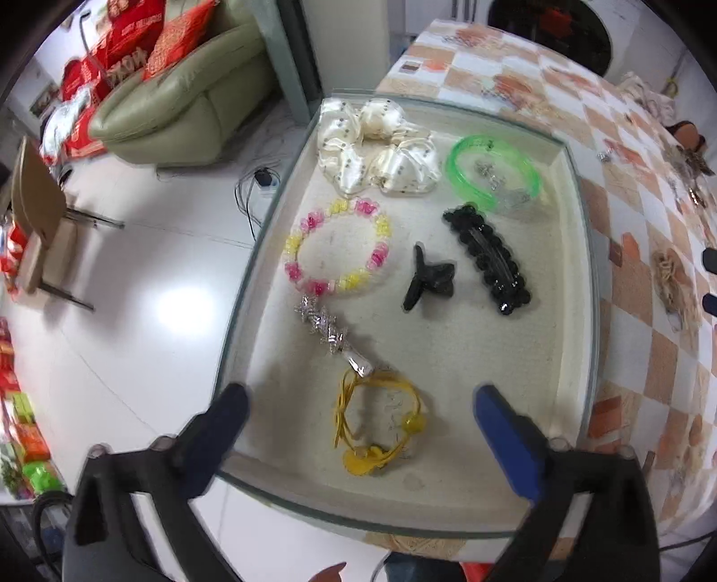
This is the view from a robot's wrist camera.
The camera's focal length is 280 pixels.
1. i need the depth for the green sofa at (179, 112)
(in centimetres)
53.5
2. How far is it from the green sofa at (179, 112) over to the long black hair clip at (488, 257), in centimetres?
91.6
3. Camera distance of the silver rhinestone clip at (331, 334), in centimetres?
16.3
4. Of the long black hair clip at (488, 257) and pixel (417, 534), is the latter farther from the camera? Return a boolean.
False
